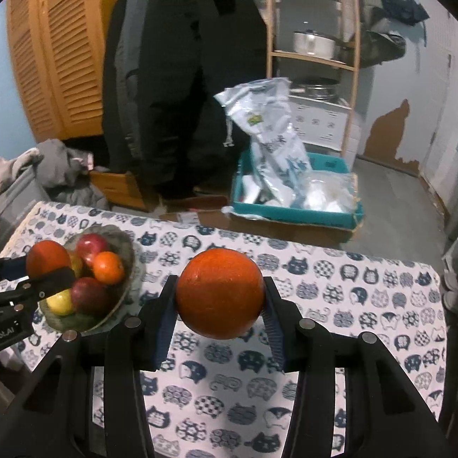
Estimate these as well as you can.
Can you tell me which is farther away, the red apple located at (90,298) or the teal crate located at (319,161)? Answer in a sentence.

Between the red apple located at (90,298) and the teal crate located at (319,161), the object deeper in the scene is the teal crate.

Before I pick it up, is the fruit located at (220,288) wider than 2.1 cm?

yep

How far is the fruit located at (220,288) from where the picture was taken? Answer in a sentence.

The fruit located at (220,288) lies at roughly 9.0 cm from the camera.

